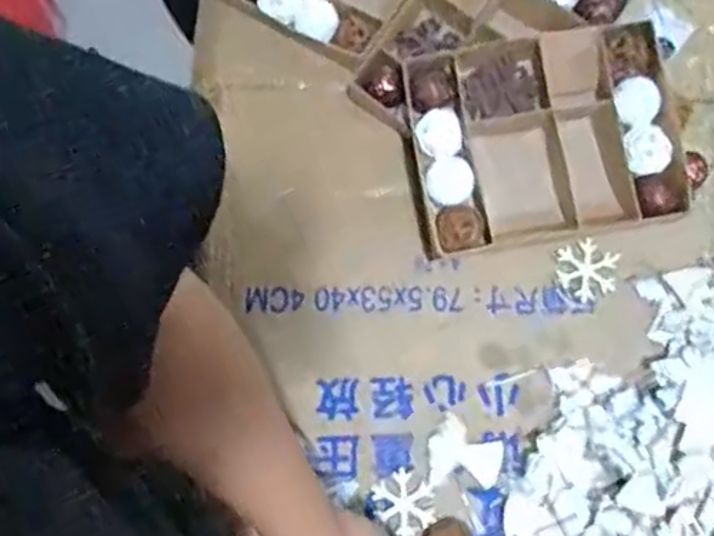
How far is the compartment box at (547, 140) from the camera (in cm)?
74.3
